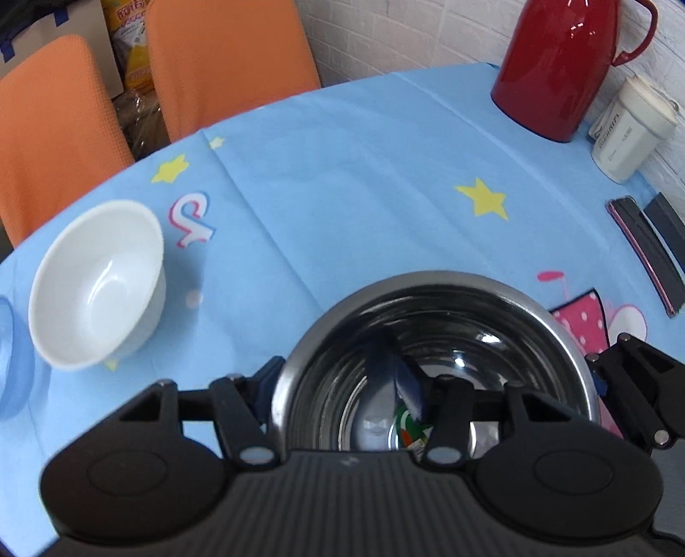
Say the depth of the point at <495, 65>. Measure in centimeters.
41.5 centimetres

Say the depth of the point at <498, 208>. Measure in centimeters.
24.9 centimetres

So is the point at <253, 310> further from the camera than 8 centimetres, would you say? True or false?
True

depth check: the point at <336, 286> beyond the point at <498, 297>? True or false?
True

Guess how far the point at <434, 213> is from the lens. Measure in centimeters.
23.8 centimetres

